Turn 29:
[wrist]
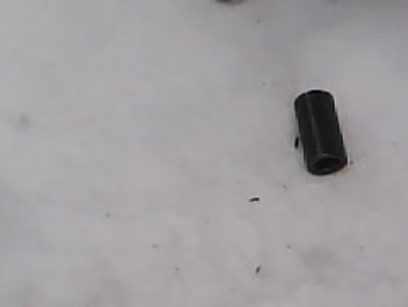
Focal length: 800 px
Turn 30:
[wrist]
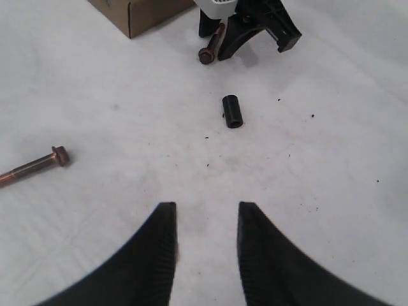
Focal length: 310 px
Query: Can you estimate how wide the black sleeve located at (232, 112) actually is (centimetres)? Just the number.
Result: 1.7
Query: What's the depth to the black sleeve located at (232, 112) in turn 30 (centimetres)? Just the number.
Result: 33.8
